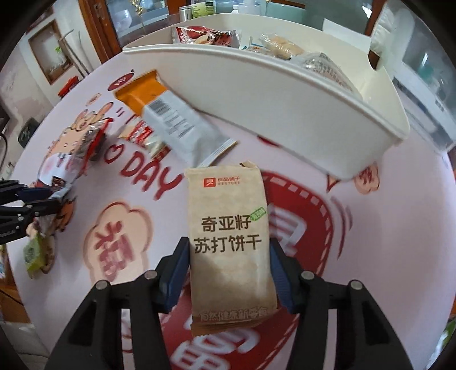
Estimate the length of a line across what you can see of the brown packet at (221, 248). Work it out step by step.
Actual size ≈ 5.0 cm
Edge pixels: (190, 252), (269, 243)
Apparent size = √((269 - 190)² + (252 - 243)²) = 80 px
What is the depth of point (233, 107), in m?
0.15
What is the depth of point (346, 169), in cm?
12.8
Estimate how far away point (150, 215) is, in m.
0.13
